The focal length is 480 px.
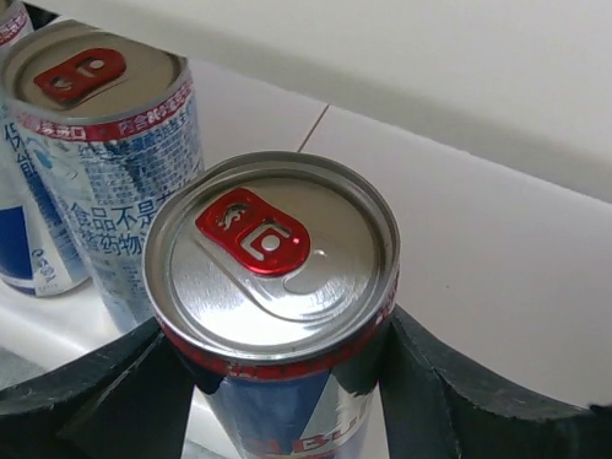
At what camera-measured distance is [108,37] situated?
144 millimetres

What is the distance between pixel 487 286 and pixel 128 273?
0.626ft

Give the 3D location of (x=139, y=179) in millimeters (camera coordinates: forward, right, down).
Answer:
(139, -48, -14)

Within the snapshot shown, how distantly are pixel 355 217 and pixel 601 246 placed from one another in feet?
0.834

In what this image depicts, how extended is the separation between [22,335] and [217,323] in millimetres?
187

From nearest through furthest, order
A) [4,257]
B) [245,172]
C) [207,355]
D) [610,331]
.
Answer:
1. [207,355]
2. [245,172]
3. [4,257]
4. [610,331]

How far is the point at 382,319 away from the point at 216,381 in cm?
3.5

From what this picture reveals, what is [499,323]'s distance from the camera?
9.90 inches

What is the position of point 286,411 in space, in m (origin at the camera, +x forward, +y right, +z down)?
(0.102, -0.004, 0.039)

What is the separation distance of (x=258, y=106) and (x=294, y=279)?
0.273 metres

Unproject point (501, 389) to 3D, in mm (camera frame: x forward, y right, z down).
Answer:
(78, 32, 26)

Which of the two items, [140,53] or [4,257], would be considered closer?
[140,53]

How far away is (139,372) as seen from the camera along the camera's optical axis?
9.2cm

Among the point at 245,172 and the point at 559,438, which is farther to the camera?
the point at 245,172

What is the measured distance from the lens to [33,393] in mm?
75

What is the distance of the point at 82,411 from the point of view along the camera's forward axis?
7.0 centimetres

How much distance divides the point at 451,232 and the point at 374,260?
0.209m

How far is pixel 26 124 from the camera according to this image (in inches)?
4.92

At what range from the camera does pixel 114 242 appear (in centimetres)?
15.3

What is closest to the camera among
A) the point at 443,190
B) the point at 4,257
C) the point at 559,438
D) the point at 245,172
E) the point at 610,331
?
the point at 559,438

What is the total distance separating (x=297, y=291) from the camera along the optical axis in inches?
3.55

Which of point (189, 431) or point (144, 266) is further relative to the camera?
point (189, 431)

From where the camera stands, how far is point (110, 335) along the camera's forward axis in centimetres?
22.5
